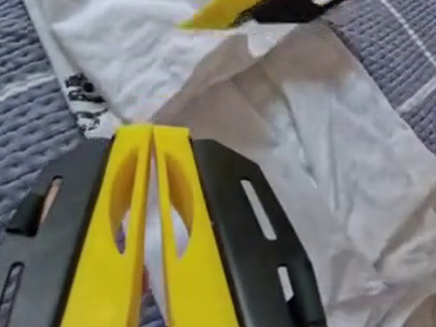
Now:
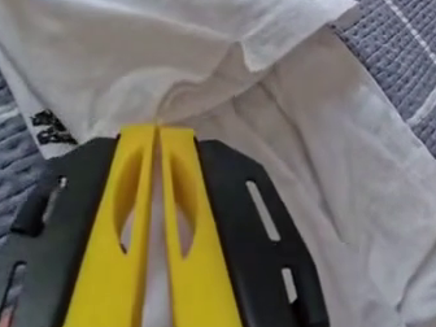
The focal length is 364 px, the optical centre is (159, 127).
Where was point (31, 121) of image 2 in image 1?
[65, 83]
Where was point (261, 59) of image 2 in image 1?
[261, 45]
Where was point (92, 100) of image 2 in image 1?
[120, 69]
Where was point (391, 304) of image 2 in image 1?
[368, 260]
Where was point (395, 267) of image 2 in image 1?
[374, 229]
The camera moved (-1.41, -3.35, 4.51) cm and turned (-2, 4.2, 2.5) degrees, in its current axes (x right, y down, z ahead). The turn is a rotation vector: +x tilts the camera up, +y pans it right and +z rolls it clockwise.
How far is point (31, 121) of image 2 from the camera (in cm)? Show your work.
Same point in image 1: (65, 83)
Lens distortion: small
With the camera's turn undone = (65, 83) rotated by (2, -4.2, -2.5) degrees = (33, 74)
Disparity in y = 74 - 121 = -47 px
Pixels from centre = 74 - 127 = -53 px
Depth = (focal length * move down - pixels from centre * move ahead) / disparity = (364 * (-3.35) - (-53) * 4.51) / (-47) = (-1219.4 - (-239.03)) / (-47) = -980.37 / (-47) = 20.9 cm
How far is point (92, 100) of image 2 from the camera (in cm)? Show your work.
Same point in image 1: (120, 69)
Lens distortion: small
With the camera's turn undone = (120, 69) rotated by (2, -4.2, -2.5) degrees = (90, 58)
Disparity in y = 58 - 100 = -42 px
Pixels from centre = 58 - 127 = -69 px
Depth = (focal length * move down - pixels from centre * move ahead) / disparity = (364 * (-3.35) - (-69) * 4.51) / (-42) = (-1219.4 - (-311.19)) / (-42) = -908.21 / (-42) = 21.6 cm
